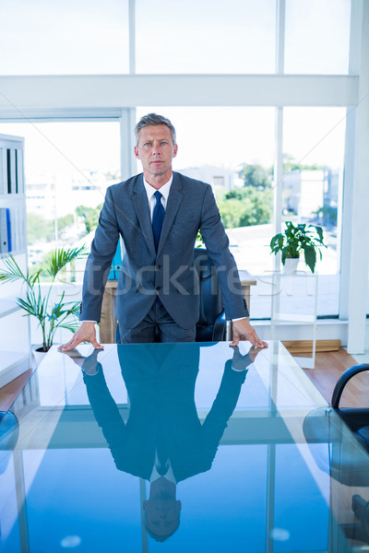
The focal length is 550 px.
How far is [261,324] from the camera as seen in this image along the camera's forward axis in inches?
190

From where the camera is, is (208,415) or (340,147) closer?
(208,415)

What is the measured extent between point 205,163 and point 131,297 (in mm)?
2640

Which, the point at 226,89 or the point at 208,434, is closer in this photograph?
the point at 208,434

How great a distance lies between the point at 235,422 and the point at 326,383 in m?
2.70

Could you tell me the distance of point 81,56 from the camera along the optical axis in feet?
14.5

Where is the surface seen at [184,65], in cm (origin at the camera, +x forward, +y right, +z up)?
(449, 0, 172)

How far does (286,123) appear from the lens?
465cm

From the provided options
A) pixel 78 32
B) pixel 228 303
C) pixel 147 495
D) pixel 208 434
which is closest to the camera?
pixel 147 495

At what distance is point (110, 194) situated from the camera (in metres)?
2.36

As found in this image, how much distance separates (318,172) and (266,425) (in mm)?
3770

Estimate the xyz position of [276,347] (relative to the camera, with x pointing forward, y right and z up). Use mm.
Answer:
(2152, 359, -276)

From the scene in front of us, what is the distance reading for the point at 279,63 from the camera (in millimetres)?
4484

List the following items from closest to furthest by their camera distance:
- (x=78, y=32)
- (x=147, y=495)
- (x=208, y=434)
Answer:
(x=147, y=495) < (x=208, y=434) < (x=78, y=32)

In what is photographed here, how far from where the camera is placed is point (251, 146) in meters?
4.72

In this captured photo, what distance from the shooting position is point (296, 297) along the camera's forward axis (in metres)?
4.92

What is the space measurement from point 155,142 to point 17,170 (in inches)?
82.2

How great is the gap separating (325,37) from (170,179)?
2960mm

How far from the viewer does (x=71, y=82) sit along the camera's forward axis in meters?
4.35

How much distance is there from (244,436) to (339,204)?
3904 mm

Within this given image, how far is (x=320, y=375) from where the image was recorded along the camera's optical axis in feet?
13.6

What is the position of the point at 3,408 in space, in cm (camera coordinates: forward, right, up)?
(344, -113, -83)

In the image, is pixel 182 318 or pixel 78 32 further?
pixel 78 32
